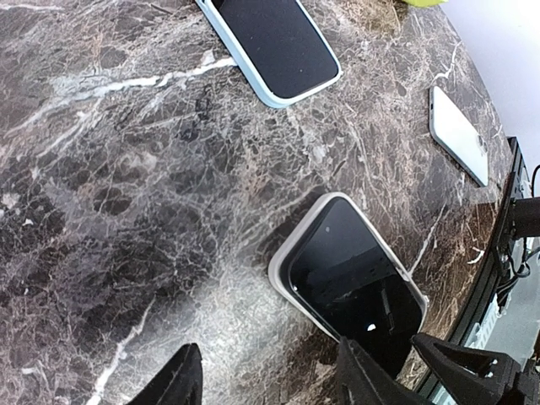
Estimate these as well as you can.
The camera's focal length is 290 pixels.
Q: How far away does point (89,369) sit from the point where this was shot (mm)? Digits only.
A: 117
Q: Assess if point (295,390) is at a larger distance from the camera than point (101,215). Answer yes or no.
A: Yes
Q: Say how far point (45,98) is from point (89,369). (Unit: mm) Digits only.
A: 148
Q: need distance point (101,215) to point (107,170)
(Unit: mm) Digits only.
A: 24
